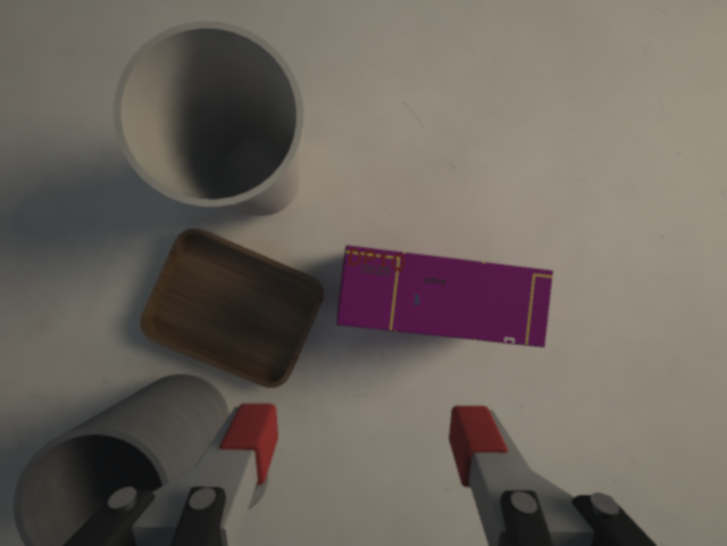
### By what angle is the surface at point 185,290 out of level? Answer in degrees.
0 degrees

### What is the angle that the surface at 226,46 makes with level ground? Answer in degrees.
83 degrees

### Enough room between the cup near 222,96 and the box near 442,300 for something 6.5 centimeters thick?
No

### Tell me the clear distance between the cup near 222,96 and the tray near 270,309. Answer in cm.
2.0 centimeters

